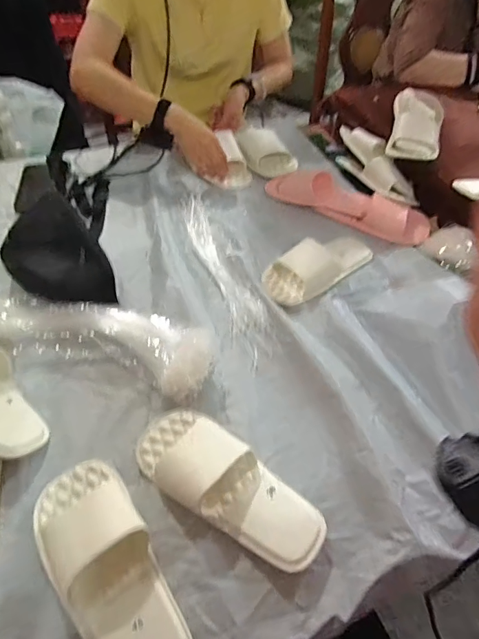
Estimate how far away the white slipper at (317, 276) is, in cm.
74.8
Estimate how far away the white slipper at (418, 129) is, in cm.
89.5
